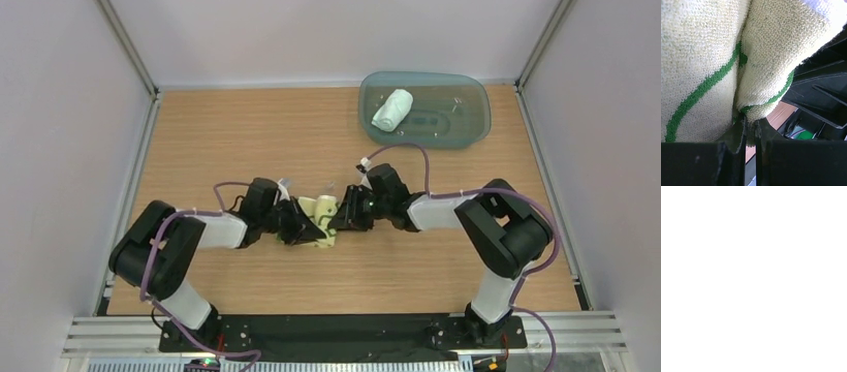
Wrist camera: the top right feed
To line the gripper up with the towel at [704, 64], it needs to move 0.024 m left.
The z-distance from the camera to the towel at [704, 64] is 0.090 m.
